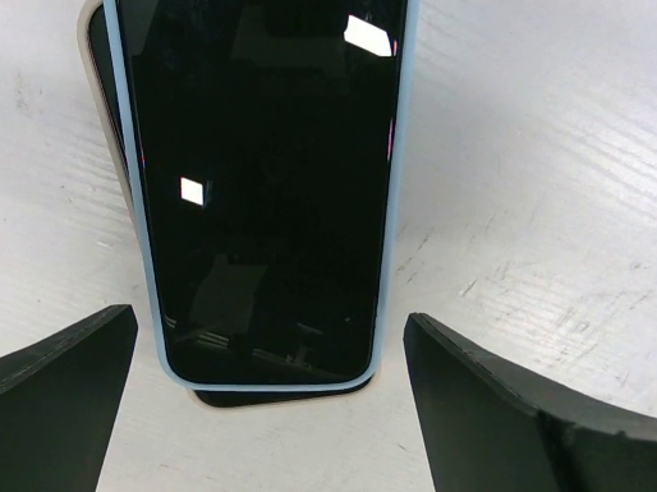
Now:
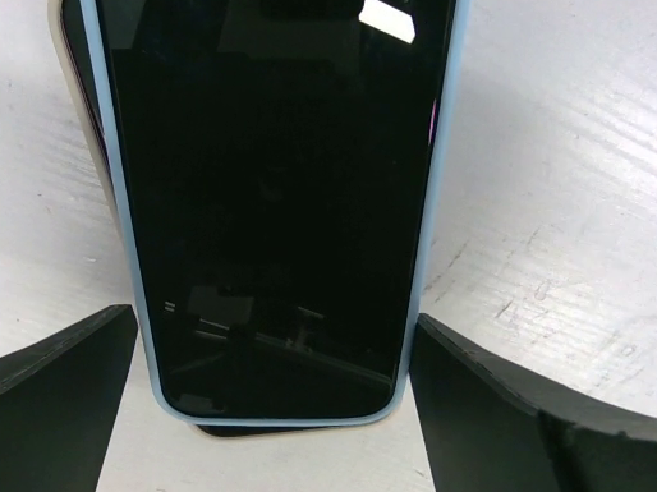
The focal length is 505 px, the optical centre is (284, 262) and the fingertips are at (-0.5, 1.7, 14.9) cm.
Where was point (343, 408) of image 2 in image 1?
[327, 374]
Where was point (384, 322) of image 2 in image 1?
[359, 293]
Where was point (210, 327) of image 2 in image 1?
[210, 301]
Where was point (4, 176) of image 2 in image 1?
[32, 171]
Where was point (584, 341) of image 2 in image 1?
[543, 318]
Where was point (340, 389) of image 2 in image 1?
[323, 354]
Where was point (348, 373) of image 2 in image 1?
[329, 339]
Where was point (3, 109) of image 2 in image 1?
[34, 112]
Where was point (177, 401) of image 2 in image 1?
[179, 367]
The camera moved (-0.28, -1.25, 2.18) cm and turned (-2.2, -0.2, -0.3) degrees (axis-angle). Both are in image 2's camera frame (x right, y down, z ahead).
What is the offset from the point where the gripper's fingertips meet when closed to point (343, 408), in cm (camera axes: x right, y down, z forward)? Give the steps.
Match in image 1: (327, 374)
Lens distortion: small
Without the rotation = (327, 374) rotated by (2.2, 0.2, 0.3) degrees = (328, 354)
Disparity in y = 354 - 408 = -54 px
Pixels from centre = 354 - 262 = 92 px
Depth = (focal length * move down - pixels from centre * move ahead) / disparity = (505 * (-1.25) - 92 * 2.18) / (-54) = (-631.25 - 200.56) / (-54) = -831.81 / (-54) = 15.4 cm
Right of the camera = (x - centre x) * depth / focal length = (343 - 284) * 15.4 / 505 = 1.8 cm
Down from the camera = (y - centre y) * depth / focal length = (408 - 262) * 15.4 / 505 = 4.5 cm
Offset = (right, down, depth) - fingertips = (1.8, 4.5, 15.4) - (-0.5, 1.7, 14.9) = (2.3, 2.8, 0.5) cm
If I closed now, would that point be between the fingertips? no
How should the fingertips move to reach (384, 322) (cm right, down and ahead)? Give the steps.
Match in image 1: (359, 293)
Lens distortion: small
Without the rotation = (359, 293) rotated by (2.2, 0.2, 0.3) degrees = (361, 274)
Disparity in y = 274 - 322 = -48 px
Pixels from centre = 274 - 262 = 12 px
Depth = (focal length * move down - pixels from centre * move ahead) / disparity = (505 * (-1.25) - 12 * 2.18) / (-48) = (-631.25 - 26.16) / (-48) = -657.41 / (-48) = 13.7 cm
Right of the camera = (x - centre x) * depth / focal length = (384 - 284) * 13.7 / 505 = 2.7 cm
Down from the camera = (y - centre y) * depth / focal length = (322 - 262) * 13.7 / 505 = 1.6 cm
Offset = (right, down, depth) - fingertips = (2.7, 1.6, 13.7) - (-0.5, 1.7, 14.9) = (3.2, -0.1, -1.2) cm
If I closed now, would that point be between the fingertips? maybe
